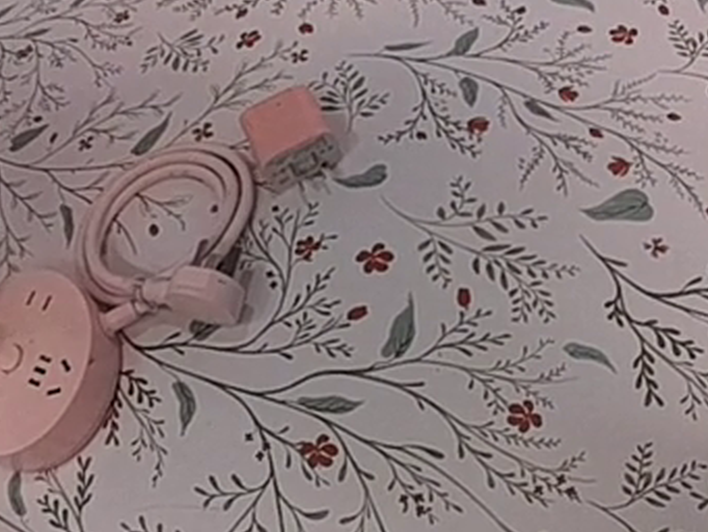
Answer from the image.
I want to know how far the surface at (380,300) is from the surface at (428,466).
Answer: About 82 millimetres.
Give me the range from the camera to the surface at (428,466).
Answer: The depth is 282 millimetres.
what is the distance from camera to the surface at (360,125) minus the distance to the surface at (380,300)
Answer: Around 58 millimetres deeper.
Farther one, the surface at (613,213) or the surface at (109,167)?
Answer: That would be the surface at (109,167).
What's the distance from my viewpoint to the surface at (466,327)?
Answer: I'd say 310 millimetres.
